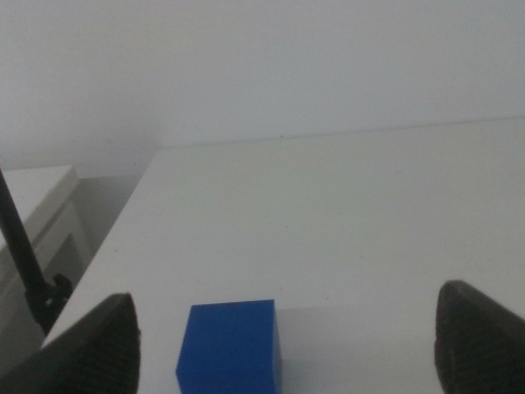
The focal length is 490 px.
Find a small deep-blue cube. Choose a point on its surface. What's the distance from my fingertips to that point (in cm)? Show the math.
Where the fingertips would meet: pixel (290, 326), depth ≈ 11.9 cm
Small deep-blue cube: pixel (229, 362), depth ≈ 26.1 cm
Ahead = object depth - fingertip depth = 26.1 - 11.9 = 14.2 cm
Right of the fingertips ≈ -2.8 cm
Down from the fingertips ≈ 5.6 cm
Total distance = √(ahead² + right² + down²) = √(14.2² + (-2.8)² + 5.6²) = 15.5 cm
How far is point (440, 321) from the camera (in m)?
0.115
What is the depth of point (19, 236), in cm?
47.0
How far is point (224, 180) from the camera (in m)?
0.564
